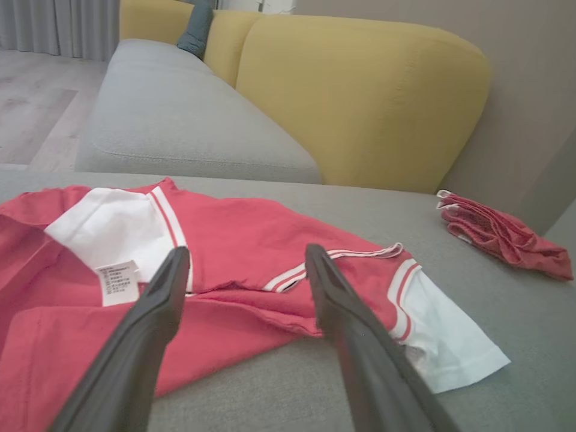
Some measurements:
the small white printed care label near x=118, y=273 measured width - 27 millimetres
the red garment near x=489, y=228 z-depth - 413 millimetres
